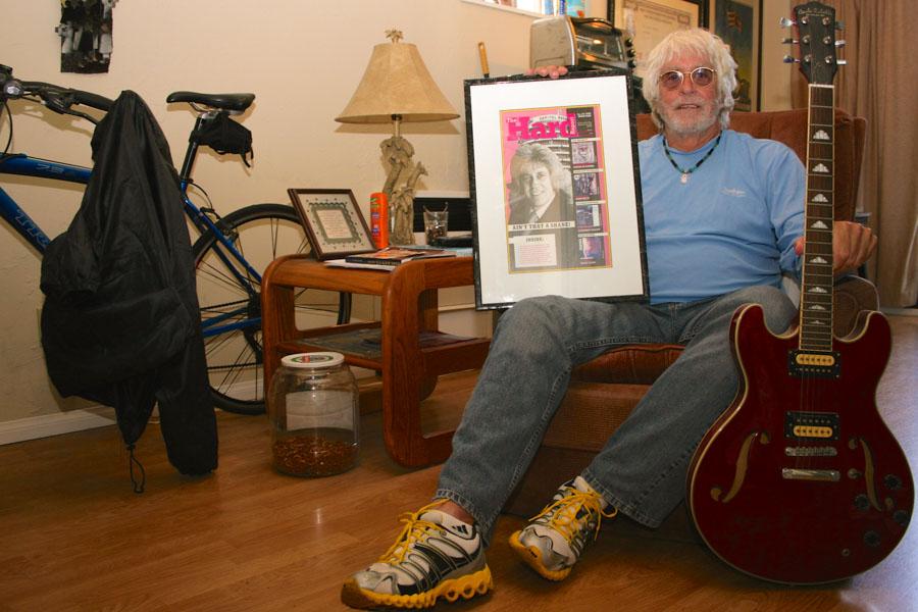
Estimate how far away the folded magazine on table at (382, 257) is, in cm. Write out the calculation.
Edge pixels: (323, 261), (457, 254)
Physical span ≈ 34.3 cm
Span in pixels = √((457 − 323)² + (261 − 254)²) = 134 px
Focal length ≈ 840 px
Depth = focal length × physical span / span in pixels = 840 × 34.3 / 134 = 215.0 cm
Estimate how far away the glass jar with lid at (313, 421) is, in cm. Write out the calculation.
Edge pixels: (313, 352), (313, 477)
Physical span ≈ 31.3 cm
Span in pixels = 477 − 352 = 125 px
Depth = focal length × physical span / span in pixels = 840 × 31.3 / 125 = 210.3 cm
